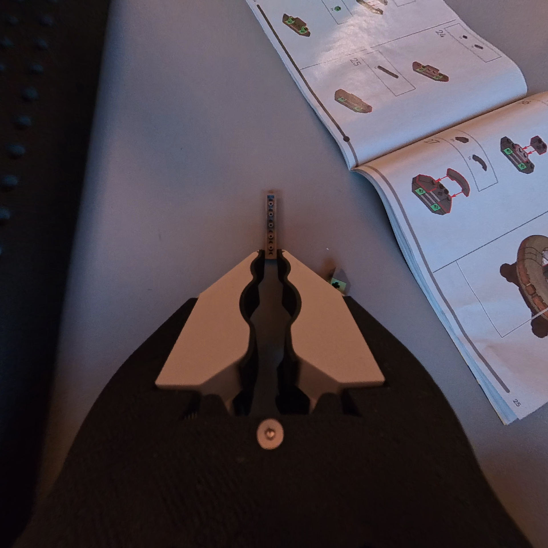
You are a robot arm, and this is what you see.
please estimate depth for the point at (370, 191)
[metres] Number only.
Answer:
0.171
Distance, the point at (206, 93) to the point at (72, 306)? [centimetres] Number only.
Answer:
18.2
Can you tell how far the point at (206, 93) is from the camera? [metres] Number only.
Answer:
0.183
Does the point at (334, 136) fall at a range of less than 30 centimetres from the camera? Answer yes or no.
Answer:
yes
